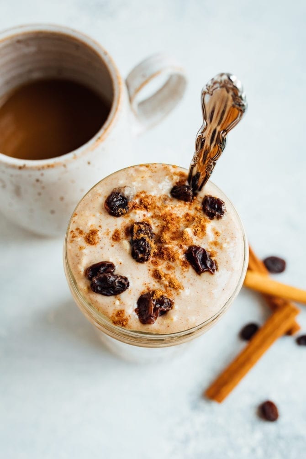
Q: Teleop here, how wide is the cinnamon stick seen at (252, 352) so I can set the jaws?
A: 1.0 cm
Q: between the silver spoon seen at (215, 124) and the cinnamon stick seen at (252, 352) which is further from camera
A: the cinnamon stick
